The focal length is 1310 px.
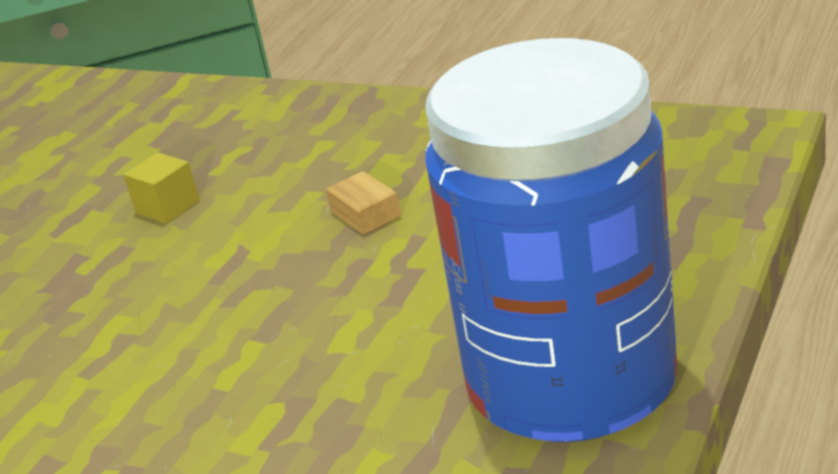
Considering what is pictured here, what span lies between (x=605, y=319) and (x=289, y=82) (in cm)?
34.8

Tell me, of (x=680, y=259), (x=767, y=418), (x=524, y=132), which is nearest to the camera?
(x=524, y=132)

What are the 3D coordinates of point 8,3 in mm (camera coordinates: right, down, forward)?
(-522, -297, 1663)

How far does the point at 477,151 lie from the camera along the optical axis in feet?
1.25

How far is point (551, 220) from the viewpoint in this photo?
38.5 centimetres

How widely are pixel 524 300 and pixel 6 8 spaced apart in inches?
55.68

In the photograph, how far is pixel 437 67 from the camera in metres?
2.74

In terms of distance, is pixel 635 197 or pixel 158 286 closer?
pixel 635 197

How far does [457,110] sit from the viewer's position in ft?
1.30

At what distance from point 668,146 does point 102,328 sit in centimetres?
26.1

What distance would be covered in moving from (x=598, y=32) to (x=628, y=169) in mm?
2433

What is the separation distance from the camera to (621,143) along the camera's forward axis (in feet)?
1.26

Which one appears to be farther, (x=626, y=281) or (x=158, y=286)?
(x=158, y=286)

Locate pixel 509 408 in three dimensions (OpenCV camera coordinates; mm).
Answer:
(30, 57, 433)

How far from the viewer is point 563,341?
16.10 inches

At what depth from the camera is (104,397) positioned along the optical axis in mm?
501

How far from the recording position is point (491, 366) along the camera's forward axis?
1.403 feet
